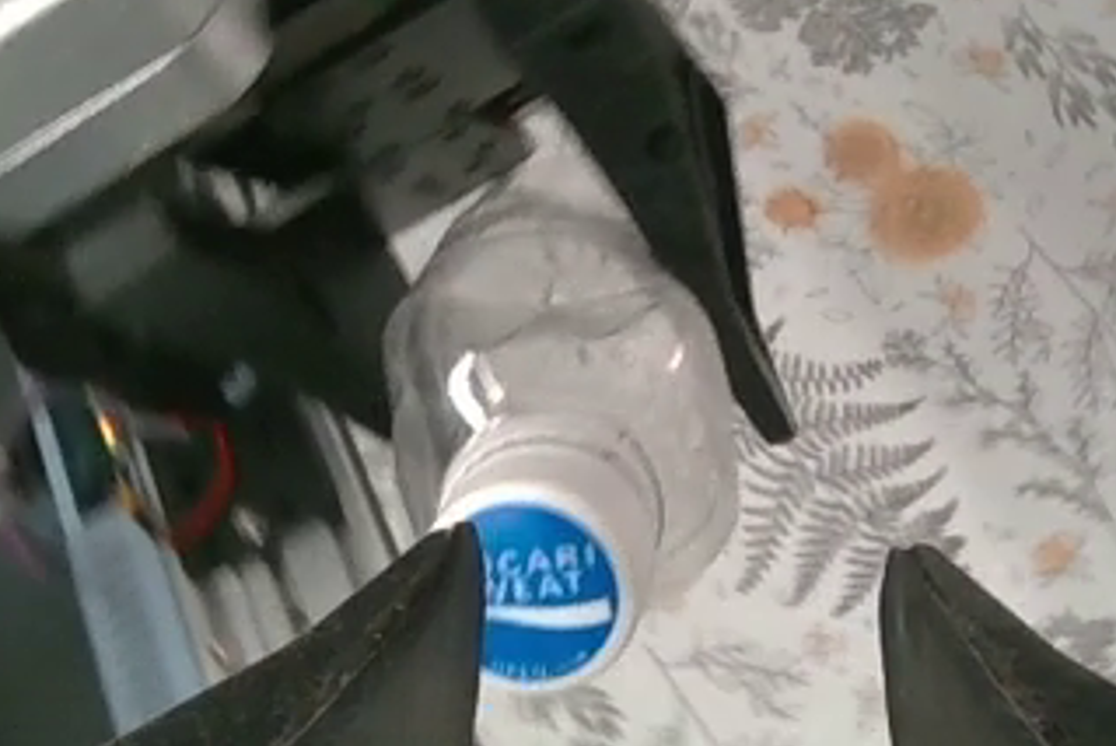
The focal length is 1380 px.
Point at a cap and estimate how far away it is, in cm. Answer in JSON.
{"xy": [554, 492], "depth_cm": 17.2}
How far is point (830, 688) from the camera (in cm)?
49.2
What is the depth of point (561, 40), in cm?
20.9
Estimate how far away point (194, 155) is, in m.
0.24
